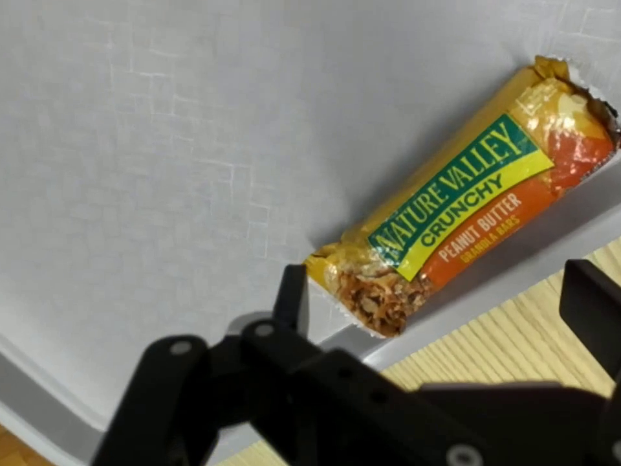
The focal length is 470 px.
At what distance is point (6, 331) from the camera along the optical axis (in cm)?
25.0

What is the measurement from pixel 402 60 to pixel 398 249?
70mm

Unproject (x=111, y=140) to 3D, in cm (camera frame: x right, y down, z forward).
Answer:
(-8.1, -3.8, 20.0)

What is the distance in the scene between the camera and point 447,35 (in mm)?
166

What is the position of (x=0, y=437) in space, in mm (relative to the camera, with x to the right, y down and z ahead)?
(-860, 571, 1396)

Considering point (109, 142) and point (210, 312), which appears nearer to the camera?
point (109, 142)

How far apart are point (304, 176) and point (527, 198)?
0.284ft

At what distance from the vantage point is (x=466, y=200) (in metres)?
0.163

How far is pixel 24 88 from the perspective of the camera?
0.196 m

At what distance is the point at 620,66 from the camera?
162mm

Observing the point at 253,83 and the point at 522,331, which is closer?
the point at 253,83

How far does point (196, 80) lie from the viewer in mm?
186

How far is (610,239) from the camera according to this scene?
17.2 centimetres

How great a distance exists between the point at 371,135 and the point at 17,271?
17.8 centimetres

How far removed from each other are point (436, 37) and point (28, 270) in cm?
20.9

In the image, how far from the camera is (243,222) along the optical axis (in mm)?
208

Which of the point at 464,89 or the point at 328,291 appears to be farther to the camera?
the point at 328,291

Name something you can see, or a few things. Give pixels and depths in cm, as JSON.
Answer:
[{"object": "granola bar", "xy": [462, 200], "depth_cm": 16.3}]
